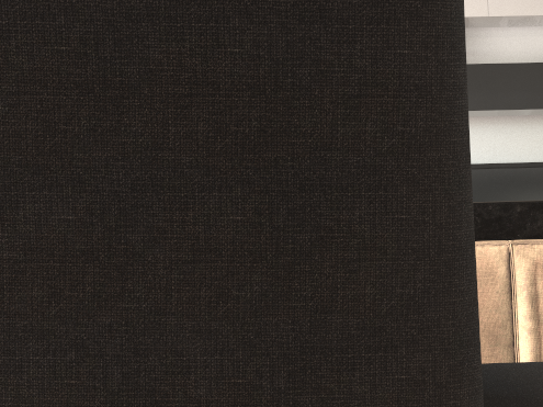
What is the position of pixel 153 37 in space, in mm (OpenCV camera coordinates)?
(-65, -92, 546)

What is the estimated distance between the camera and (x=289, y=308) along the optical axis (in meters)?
0.57

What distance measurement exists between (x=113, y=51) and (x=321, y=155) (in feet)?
0.43

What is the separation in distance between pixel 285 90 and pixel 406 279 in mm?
131

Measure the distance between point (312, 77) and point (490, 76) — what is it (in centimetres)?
613

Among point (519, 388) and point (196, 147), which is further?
point (519, 388)

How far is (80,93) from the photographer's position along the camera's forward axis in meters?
0.55

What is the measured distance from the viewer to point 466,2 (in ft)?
21.2

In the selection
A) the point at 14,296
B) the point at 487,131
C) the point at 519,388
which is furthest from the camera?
the point at 487,131

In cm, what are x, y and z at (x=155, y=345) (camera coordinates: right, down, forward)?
(-7, 8, 57)

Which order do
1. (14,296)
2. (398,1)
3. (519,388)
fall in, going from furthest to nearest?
(519,388), (14,296), (398,1)

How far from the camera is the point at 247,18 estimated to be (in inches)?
21.4

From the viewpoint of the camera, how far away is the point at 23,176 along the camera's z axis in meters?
0.57

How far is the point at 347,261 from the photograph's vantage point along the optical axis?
0.57 m

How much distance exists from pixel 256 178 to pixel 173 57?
8cm

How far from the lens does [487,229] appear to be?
97 cm

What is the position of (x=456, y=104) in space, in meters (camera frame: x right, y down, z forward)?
(0.11, -0.06, 0.56)

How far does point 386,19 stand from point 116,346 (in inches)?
9.6

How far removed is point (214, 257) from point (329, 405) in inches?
4.4

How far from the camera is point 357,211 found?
56 cm

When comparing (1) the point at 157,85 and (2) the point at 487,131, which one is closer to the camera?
(1) the point at 157,85

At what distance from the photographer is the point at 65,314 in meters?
0.57

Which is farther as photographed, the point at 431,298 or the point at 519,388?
the point at 519,388
